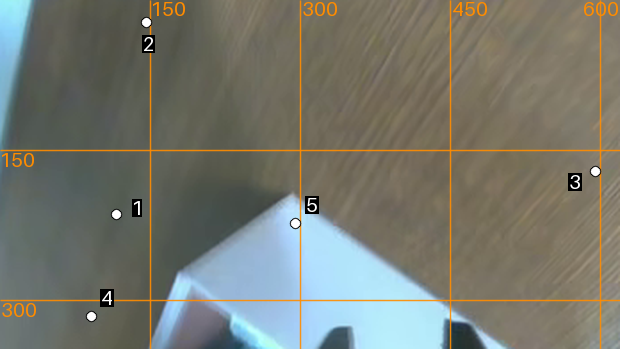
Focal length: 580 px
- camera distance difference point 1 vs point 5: 106 mm
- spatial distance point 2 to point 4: 245 mm
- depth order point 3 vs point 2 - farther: point 2
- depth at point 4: 475 mm
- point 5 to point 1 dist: 163 mm
